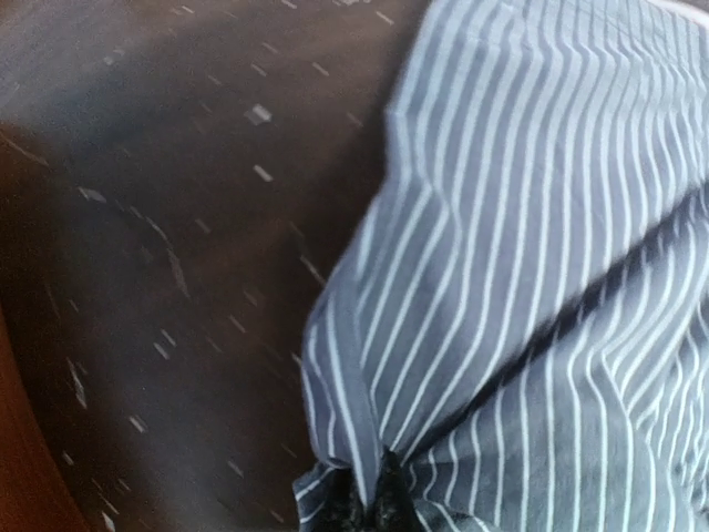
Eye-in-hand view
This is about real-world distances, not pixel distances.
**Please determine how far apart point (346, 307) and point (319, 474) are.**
1.9 inches

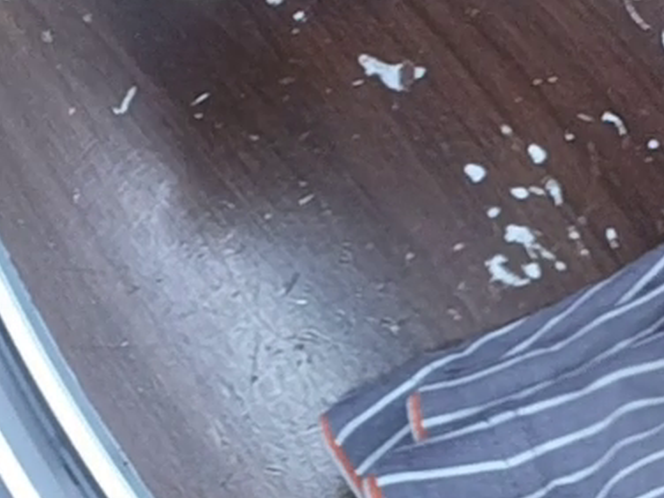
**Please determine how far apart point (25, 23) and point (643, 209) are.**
6.8 inches

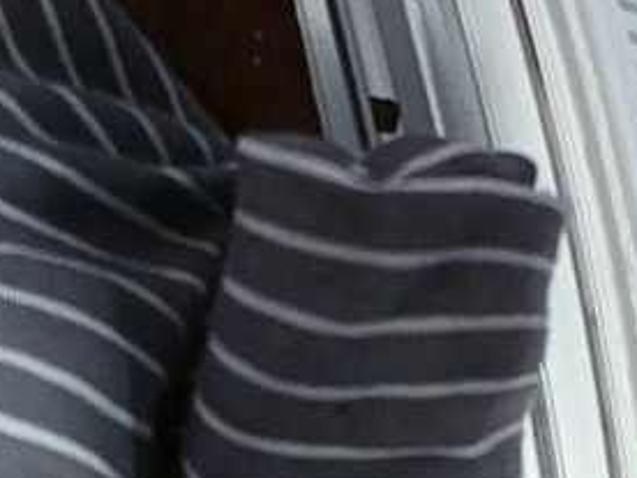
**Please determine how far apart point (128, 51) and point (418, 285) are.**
2.1 inches

